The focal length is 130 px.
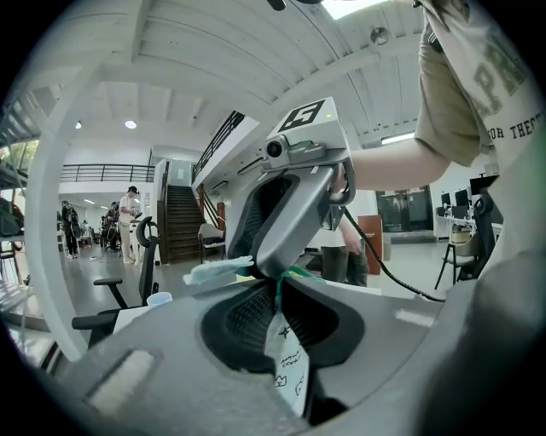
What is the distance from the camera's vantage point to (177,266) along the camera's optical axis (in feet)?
6.664

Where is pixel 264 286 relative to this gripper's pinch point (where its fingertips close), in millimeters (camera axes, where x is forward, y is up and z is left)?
(-22, -1, 16)

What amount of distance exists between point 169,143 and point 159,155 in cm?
68.5

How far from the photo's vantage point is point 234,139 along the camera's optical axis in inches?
97.28

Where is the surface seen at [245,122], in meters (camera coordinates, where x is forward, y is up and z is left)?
(2.177, 1.785, 0.579)

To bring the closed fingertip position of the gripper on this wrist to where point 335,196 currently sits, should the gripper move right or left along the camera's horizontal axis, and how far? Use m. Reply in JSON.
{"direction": "right", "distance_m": 0.060}

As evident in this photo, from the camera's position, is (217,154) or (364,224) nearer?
(364,224)

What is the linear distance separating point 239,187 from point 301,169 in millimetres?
4784

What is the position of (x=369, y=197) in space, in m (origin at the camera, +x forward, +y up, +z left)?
(1.963, 0.283, -1.672)

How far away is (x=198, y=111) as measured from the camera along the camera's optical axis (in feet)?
11.560

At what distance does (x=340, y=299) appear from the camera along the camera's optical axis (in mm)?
62

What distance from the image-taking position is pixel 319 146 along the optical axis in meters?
0.108

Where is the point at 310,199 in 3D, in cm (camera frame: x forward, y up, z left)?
(8.1, 0.9, -2.3)

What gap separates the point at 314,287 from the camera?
0.274 ft

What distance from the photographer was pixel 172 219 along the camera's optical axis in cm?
325.1

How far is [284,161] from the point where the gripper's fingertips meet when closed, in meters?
0.110

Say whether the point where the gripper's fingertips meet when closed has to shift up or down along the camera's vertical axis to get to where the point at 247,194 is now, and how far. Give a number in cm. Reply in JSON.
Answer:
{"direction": "up", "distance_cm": 7.2}

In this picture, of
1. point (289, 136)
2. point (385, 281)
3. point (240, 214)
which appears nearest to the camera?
point (240, 214)

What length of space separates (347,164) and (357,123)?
3127 millimetres

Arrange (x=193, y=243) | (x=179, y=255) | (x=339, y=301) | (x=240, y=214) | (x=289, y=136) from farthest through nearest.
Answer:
(x=193, y=243) > (x=179, y=255) > (x=289, y=136) > (x=240, y=214) > (x=339, y=301)

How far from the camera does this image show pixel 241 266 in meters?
0.067

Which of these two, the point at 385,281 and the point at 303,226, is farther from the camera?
the point at 385,281

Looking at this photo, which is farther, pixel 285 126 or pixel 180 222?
pixel 180 222

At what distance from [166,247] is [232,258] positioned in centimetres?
331.6

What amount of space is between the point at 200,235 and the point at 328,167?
2.300 m

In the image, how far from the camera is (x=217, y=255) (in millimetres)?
2838

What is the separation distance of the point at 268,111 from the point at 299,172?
223.7cm
